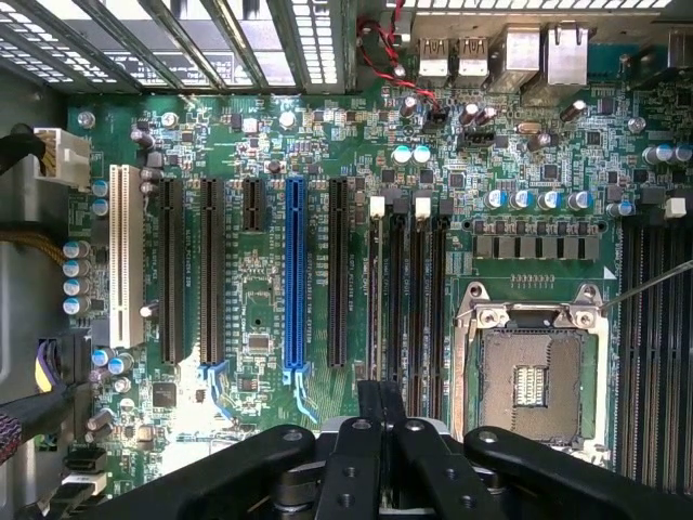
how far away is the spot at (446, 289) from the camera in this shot About 21.1 cm.
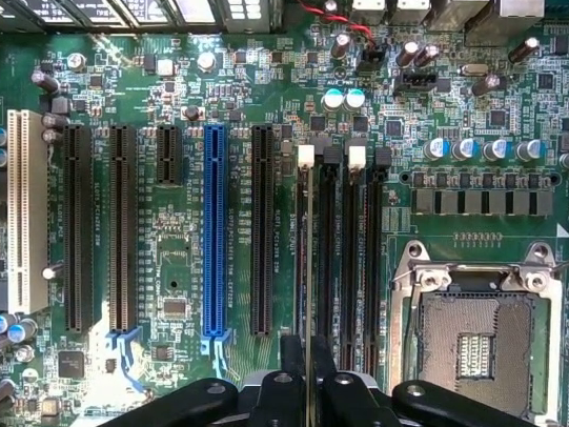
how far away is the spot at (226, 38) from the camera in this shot About 18.5 cm.
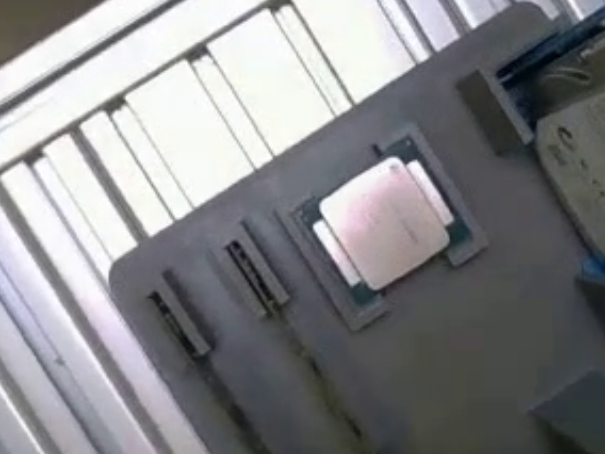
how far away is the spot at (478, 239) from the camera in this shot About 33.5 cm.
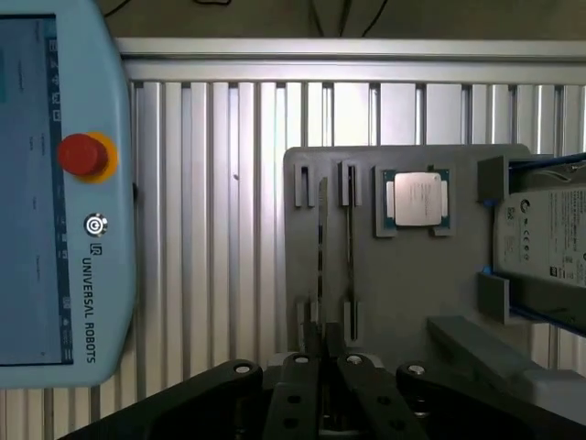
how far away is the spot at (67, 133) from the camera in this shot About 26.2 cm.
